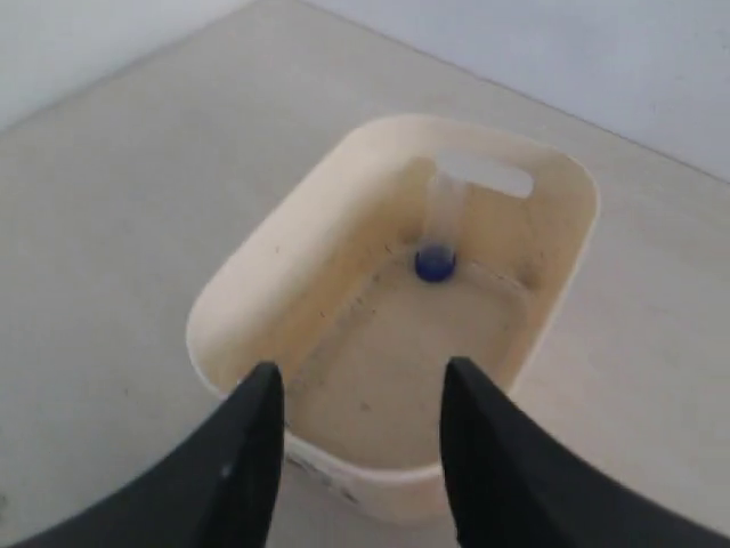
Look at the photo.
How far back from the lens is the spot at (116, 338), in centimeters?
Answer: 46.9 cm
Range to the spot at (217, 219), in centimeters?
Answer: 54.6 cm
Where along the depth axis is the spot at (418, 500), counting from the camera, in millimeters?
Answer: 324 mm
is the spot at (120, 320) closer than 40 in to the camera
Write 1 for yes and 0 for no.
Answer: 1
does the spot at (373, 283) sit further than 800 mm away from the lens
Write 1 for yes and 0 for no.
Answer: 0
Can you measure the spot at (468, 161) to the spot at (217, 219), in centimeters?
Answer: 26.5 cm
